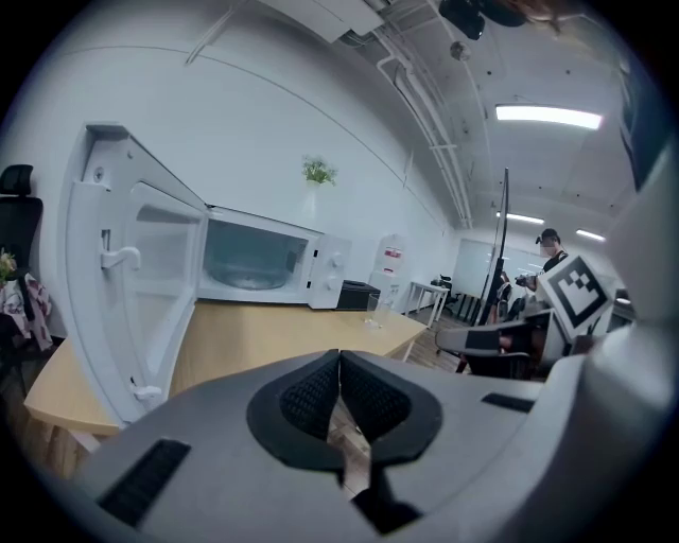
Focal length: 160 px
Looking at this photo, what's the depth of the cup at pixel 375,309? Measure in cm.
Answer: 50.0 cm
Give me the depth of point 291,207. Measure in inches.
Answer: 45.0 in
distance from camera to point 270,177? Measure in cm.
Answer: 98.3 cm
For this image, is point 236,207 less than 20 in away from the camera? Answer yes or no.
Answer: No
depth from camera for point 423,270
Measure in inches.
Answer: 126.0 in
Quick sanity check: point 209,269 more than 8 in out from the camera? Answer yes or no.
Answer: Yes
